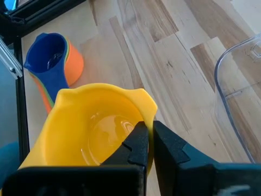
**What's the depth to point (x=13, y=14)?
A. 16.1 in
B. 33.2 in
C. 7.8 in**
A.

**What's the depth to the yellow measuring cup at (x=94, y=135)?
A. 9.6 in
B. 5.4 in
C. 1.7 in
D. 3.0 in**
B.

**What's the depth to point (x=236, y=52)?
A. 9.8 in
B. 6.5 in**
A.

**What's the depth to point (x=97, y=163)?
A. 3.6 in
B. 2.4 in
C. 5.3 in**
C.

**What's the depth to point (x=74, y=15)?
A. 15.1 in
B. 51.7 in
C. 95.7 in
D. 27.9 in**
A.

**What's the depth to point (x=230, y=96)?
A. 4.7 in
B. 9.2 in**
B.

